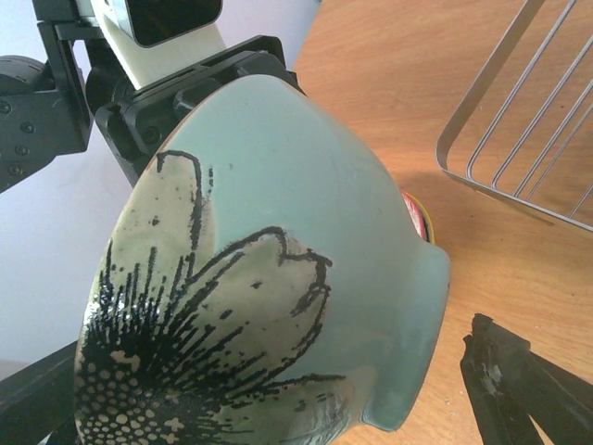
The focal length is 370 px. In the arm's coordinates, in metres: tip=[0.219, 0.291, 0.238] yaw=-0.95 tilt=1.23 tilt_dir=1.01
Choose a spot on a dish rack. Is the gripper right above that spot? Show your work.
Dish rack: pixel (515, 141)
Spot straight below the gripper: (296, 349)
Offset right in the image ≈ 0.038 m
Offset up in the image ≈ 0.209 m
Image right, in the arm's axes = (cos(yaw), sin(yaw)) = (cos(-0.95), sin(-0.95)) = (0.582, -0.813)
Image up, in the arm's axes = (-sin(yaw), cos(yaw)) = (0.813, 0.582)
Move = offset right · image right + offset up · image up = 0.038 · (0.582, -0.813) + 0.209 · (0.813, 0.582) = (0.192, 0.091) m
Goal = tip + move = (0.219, 0.291) + (0.192, 0.091) = (0.411, 0.382) m
Length of the move = √(0.192² + 0.091²) = 0.212 m
Lined up (within 0.02 m)? 0.212 ≥ 0.02, so no
